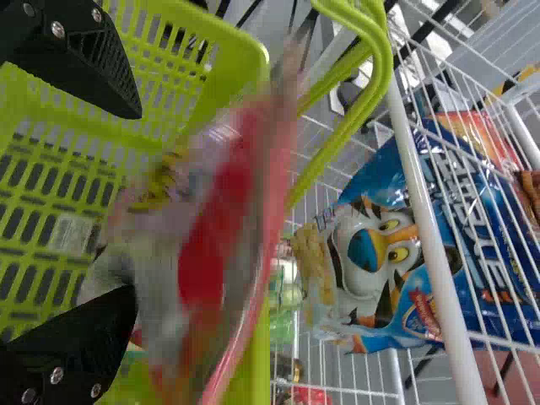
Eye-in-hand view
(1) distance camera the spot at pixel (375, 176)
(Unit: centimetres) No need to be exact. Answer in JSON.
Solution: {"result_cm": 43}
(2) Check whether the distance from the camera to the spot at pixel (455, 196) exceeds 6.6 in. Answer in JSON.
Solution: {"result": true}
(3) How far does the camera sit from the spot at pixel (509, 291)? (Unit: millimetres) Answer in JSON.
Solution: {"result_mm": 309}
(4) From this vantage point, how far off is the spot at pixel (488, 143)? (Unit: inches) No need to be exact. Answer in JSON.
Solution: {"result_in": 15}
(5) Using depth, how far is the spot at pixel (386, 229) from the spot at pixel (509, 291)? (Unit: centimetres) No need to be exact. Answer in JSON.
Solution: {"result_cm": 13}
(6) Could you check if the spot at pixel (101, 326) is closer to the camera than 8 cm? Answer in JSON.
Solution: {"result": false}
